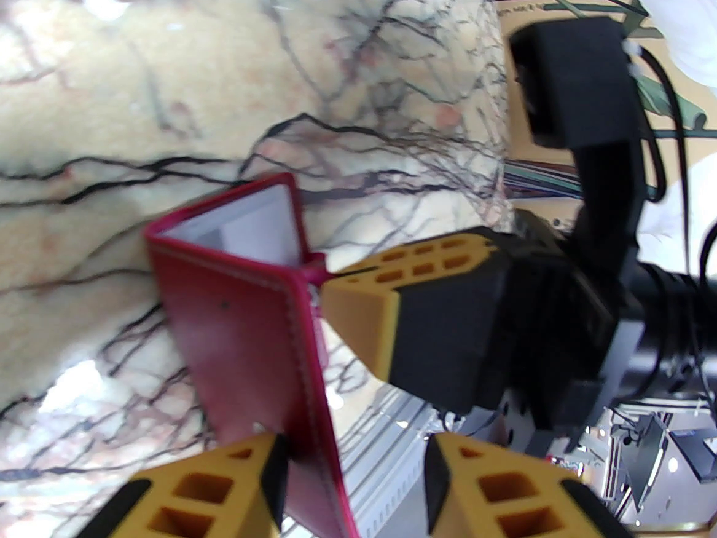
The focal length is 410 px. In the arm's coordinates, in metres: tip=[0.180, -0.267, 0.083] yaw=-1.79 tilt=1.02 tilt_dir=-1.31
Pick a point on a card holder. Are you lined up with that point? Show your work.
Card holder: pixel (236, 269)
Where the gripper would land if it went straight down: (279, 416)
Error right in the image: about -0.013 m
Error up in the image: about 0.041 m
Image right, in the arm's axes = (cos(yaw), sin(yaw)) = (cos(-1.79), sin(-1.79)) = (-0.217, -0.976)
Image up, in the arm's axes = (-sin(yaw), cos(yaw)) = (0.976, -0.217)
Move = error right * image right + error up * image up = -0.013 * (-0.217, -0.976) + 0.041 * (0.976, -0.217) = (0.043, 0.004) m
New position = tip + move = (0.180, -0.267) + (0.043, 0.004) = (0.223, -0.263) m
Distance to move = sqrt(0.043^2 + 0.004^2) = 0.043 m
Lined up (within 0.02 m)? 0.043 >= 0.02, so no
